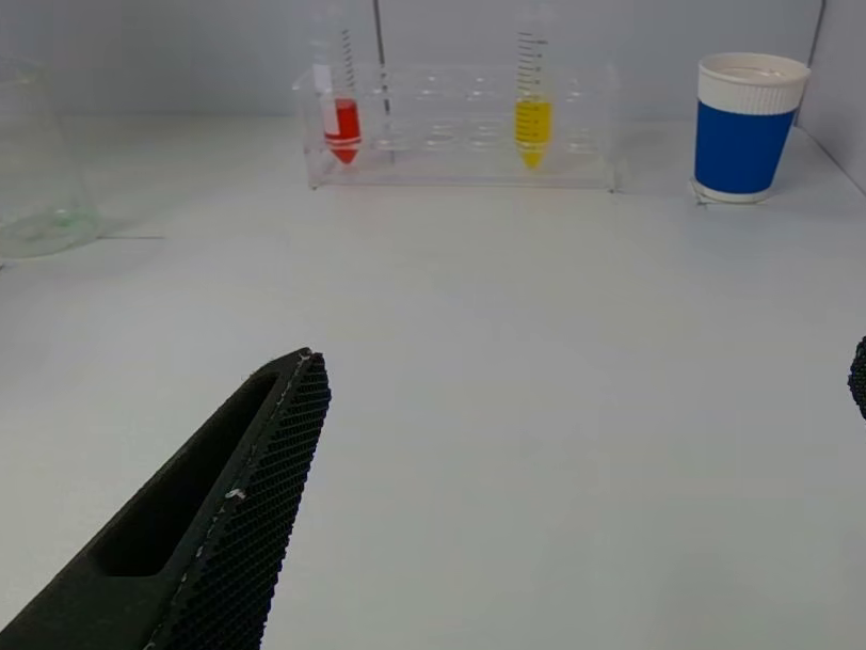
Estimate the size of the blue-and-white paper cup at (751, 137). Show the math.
Physical size ≈ 11.0 cm
Endpoints: (748, 202), (755, 54)
Apparent size = √((755 - 748)² + (202 - 54)²) = 148 px
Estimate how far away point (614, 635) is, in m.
0.240
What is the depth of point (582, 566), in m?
0.264
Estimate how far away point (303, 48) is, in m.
0.638
